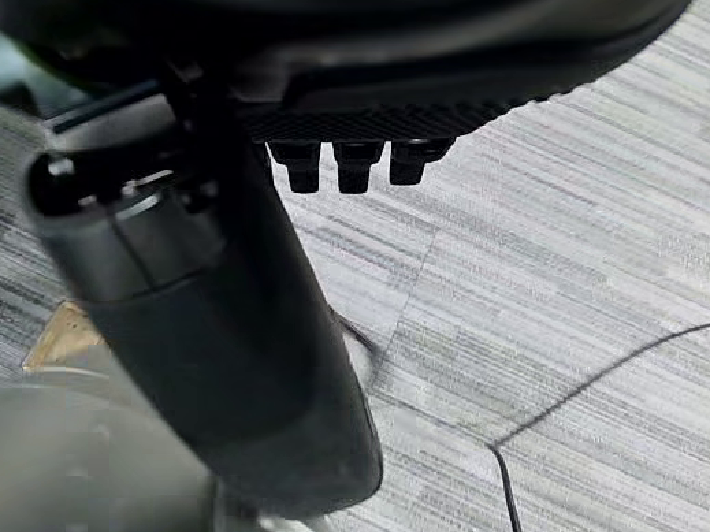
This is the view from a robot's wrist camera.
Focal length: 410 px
**Taking 200 cm as the threshold, is the surface at (x=587, y=356) beyond it from the camera? Write 1 for yes and 0 for no.**
0

**what depth is the surface at (x=350, y=266) at
Give it in cm. Tell me briefly.**
About 67.5 cm from the camera.

**Pick the nearer of the surface at (x=590, y=498) and the surface at (x=520, y=203). Answer in a sentence.**
The surface at (x=590, y=498) is closest.

**Straight-line distance, the surface at (x=394, y=510) to the surface at (x=590, y=498)? Give it in cm. Tell me briefly.**
29.3 cm

**how far away is the surface at (x=367, y=290) from the camera in this shot
Give it in cm. Answer in a sentence.**
It's about 66.7 cm away.

**How far into the scene is the surface at (x=452, y=320), counting from the camera? Give it in cm. Answer in a sentence.**
Its depth is about 67.2 cm.

**If you stretched a string from the surface at (x=587, y=356) straight to the surface at (x=452, y=320), how long would it be? Give it in cm. Tell me briefly.**
About 22.4 cm apart.

